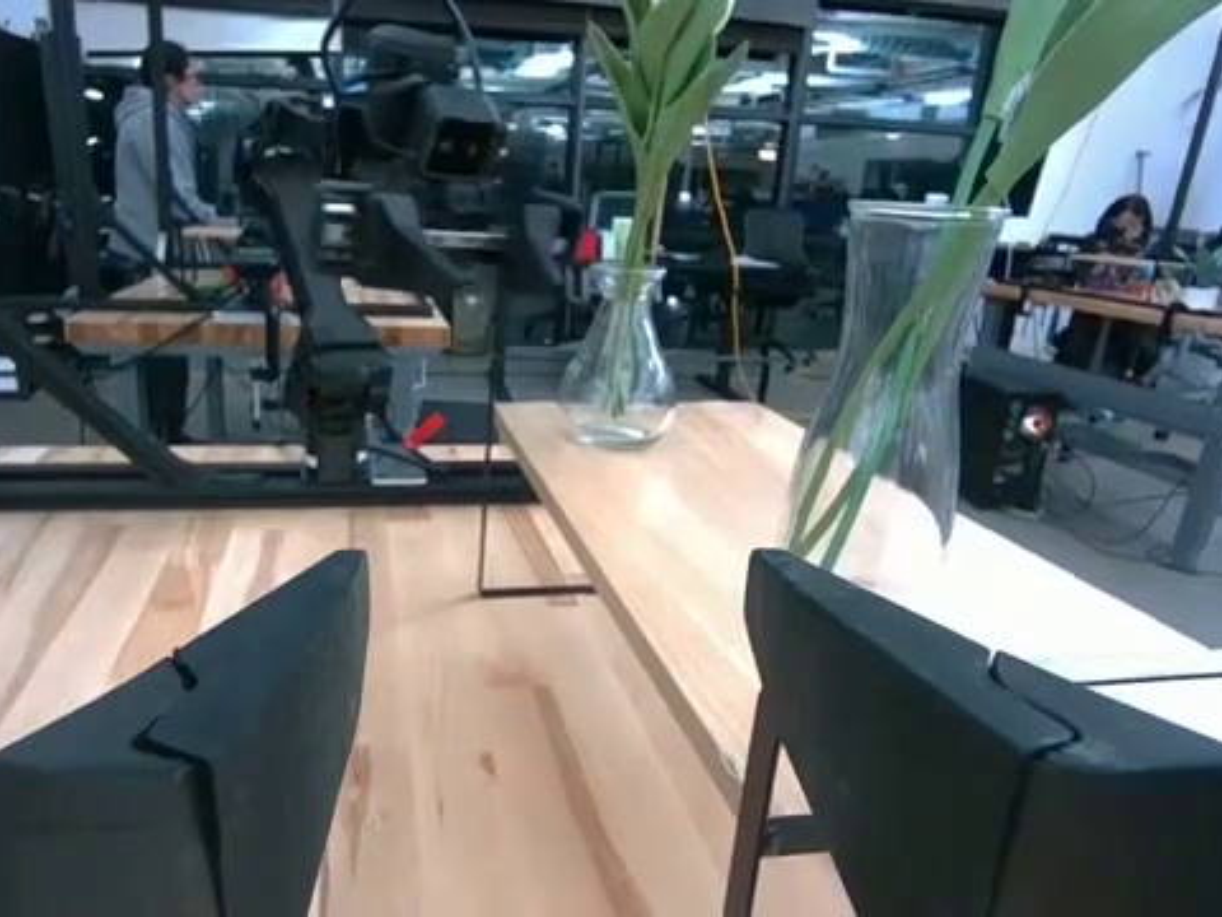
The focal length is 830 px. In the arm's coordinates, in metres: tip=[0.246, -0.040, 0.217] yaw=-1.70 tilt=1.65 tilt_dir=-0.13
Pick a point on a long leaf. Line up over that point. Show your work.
Long leaf: at (1101, 62)
Where the gripper would land: below the image
Gap right in the image ≈ 0.146 m
Gap up in the image ≈ 0.136 m
Image right, in the arm's axes = (cos(yaw), sin(yaw)) = (cos(-1.70), sin(-1.70)) = (-0.129, -0.992)
Image up, in the arm's axes = (-sin(yaw), cos(yaw)) = (0.992, -0.129)
Move = gap right × image right + gap up × image up = 0.146 × (-0.129, -0.992) + 0.136 × (0.992, -0.129) = (0.116, -0.162) m
Target = tip + move = (0.246, -0.040) + (0.116, -0.162) = (0.362, -0.202) m
Length of the move = √(0.116² + (-0.162)²) = 0.199 m
Lined up to begin with (within 0.02 m)? 0.199 ≥ 0.02, so no
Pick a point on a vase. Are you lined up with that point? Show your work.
Vase: at (619, 378)
Where the gripper would land: below the image
Gap right in the image ≈ 0.057 m
Gap up in the image ≈ 0.371 m
Image right, in the arm's axes = (cos(yaw), sin(yaw)) = (cos(-1.70), sin(-1.70)) = (-0.129, -0.992)
Image up, in the arm's axes = (-sin(yaw), cos(yaw)) = (0.992, -0.129)
Move = gap right × image right + gap up × image up = 0.057 × (-0.129, -0.992) + 0.371 × (0.992, -0.129) = (0.361, -0.104) m
Target = tip + move = (0.246, -0.040) + (0.361, -0.104) = (0.607, -0.144) m
Length of the move = √(0.361² + (-0.104)²) = 0.376 m
Lined up (within 0.02 m)? 0.376 ≥ 0.02, so no
